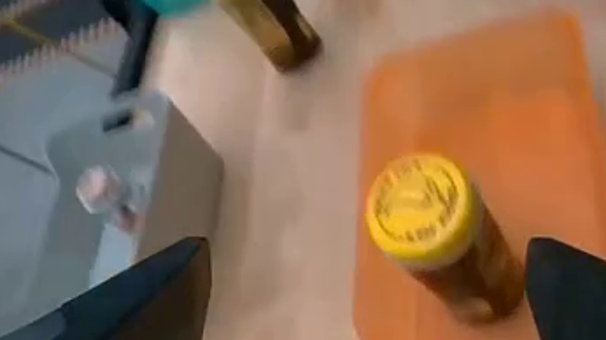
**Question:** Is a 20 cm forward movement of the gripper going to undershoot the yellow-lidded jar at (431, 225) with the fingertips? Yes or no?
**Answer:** No.

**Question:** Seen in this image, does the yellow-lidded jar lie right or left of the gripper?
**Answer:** right

